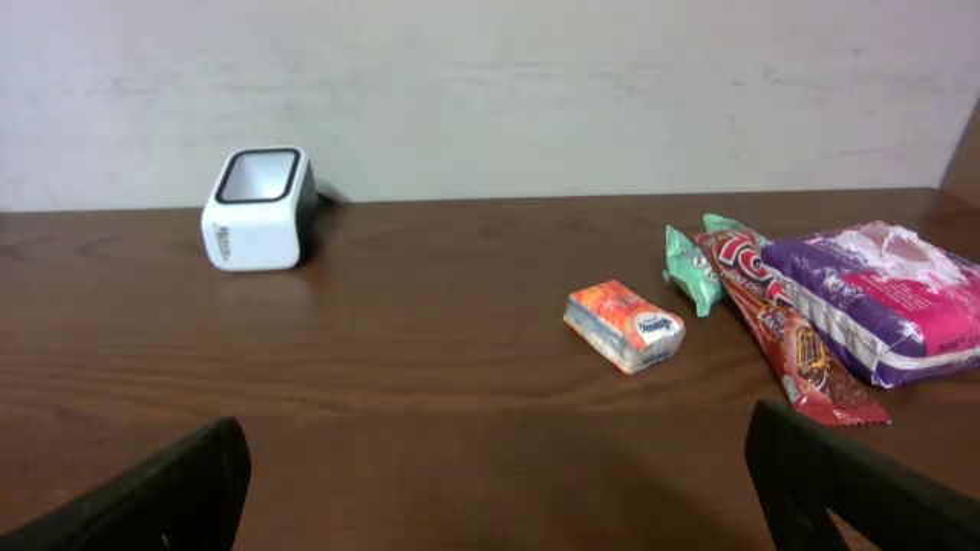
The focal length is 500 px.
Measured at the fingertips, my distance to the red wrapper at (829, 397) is 0.306 meters.
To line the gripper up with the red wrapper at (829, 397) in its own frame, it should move 0.214 meters to the right and 0.127 meters down.
